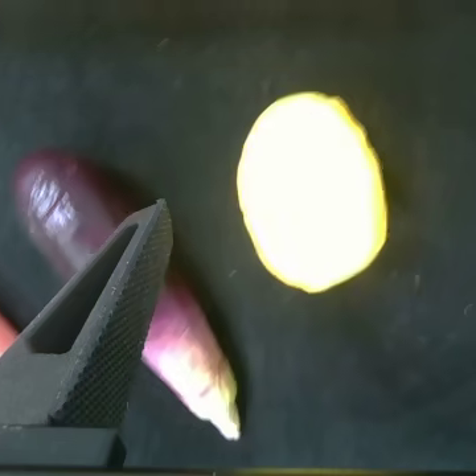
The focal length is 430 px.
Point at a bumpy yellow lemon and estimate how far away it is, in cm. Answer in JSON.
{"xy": [307, 180], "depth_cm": 15.9}
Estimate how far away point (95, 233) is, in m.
0.188
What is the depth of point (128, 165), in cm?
21.5
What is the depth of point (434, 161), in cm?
20.3
